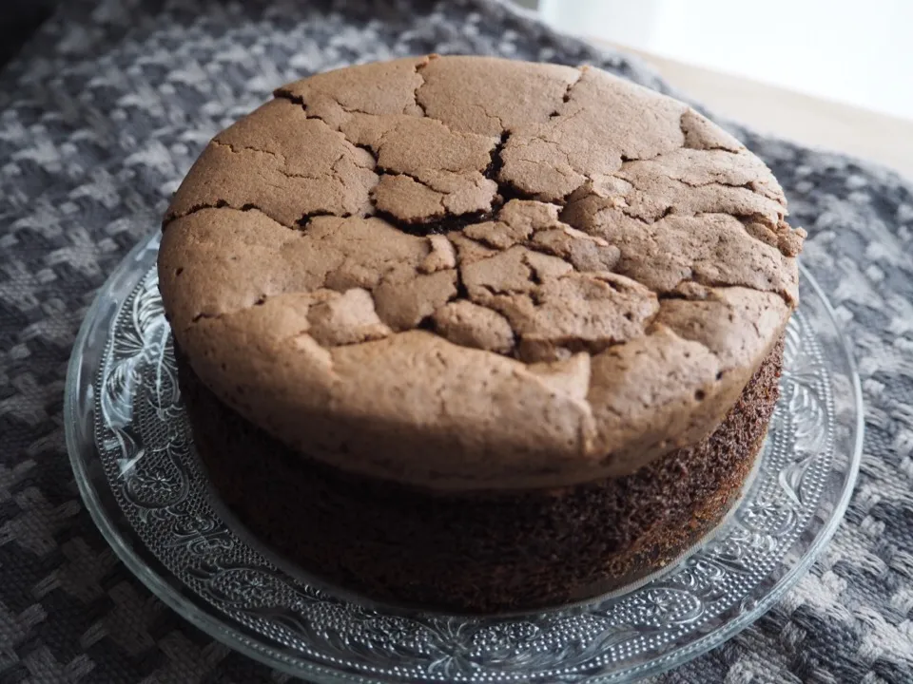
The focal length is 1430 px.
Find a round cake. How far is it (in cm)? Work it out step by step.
Position in the image: (477, 326)
Edge pixels: (168, 312), (777, 340)
Span in pixels = sqrt((777 - 168)^2 + (340 - 312)^2) = 610 px
Actual span ≈ 19.5 cm
Distance = focal length * actual span / span in pixels = 1430 * 19.5 / 610 = 45.7 cm
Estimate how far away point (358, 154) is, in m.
0.504
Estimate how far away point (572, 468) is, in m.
0.421
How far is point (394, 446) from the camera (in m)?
0.418
